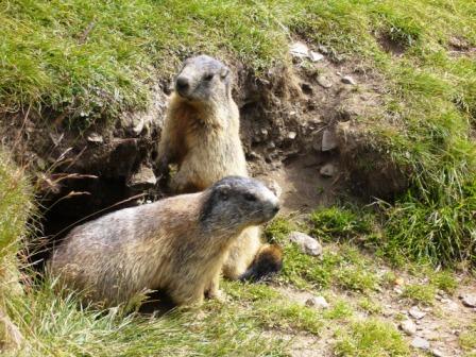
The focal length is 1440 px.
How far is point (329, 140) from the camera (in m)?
3.384
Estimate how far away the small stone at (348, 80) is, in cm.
365.0
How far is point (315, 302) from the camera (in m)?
2.791
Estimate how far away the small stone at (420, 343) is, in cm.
280.0
